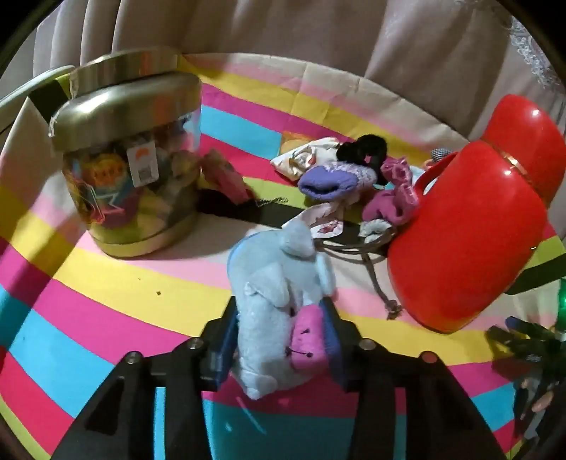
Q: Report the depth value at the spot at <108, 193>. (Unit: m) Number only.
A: 0.112
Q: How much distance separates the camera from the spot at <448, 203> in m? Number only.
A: 0.137
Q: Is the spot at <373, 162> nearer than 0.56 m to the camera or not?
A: yes
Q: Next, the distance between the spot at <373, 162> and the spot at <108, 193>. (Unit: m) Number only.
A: 0.286
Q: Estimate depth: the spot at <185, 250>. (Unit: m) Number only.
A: 0.185
